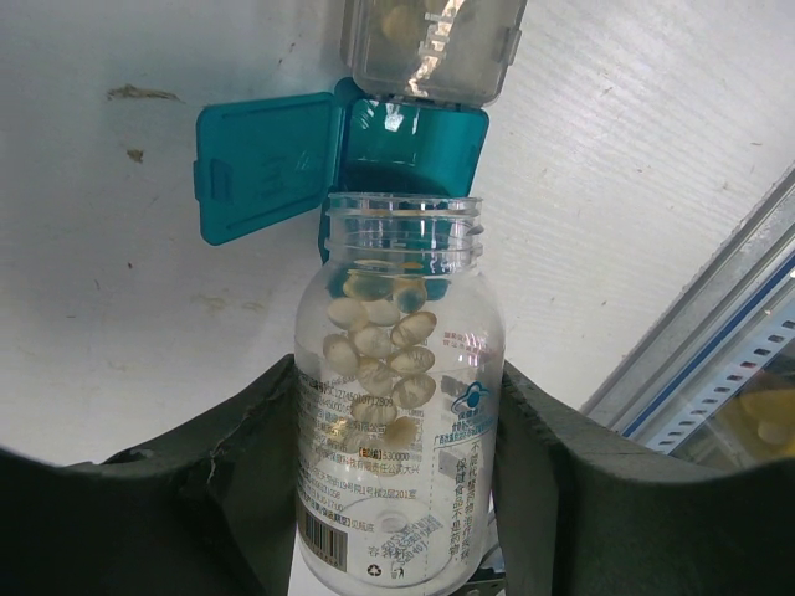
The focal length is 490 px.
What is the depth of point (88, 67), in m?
0.11
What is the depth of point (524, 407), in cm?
9.8
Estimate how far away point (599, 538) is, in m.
0.06
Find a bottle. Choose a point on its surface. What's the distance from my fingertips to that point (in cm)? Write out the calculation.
Where the fingertips would meet: at (398, 362), depth ≈ 14.9 cm
Bottle: at (401, 329), depth ≈ 9.7 cm
Ahead = object depth − fingertip depth = 9.7 − 14.9 = -5.2 cm
Right of the fingertips ≈ 0.1 cm
Down from the fingertips ≈ -1.3 cm
Distance = √(ahead² + right² + down²) = √((-5.2)² + 0.1² + (-1.3)²) = 5.4 cm
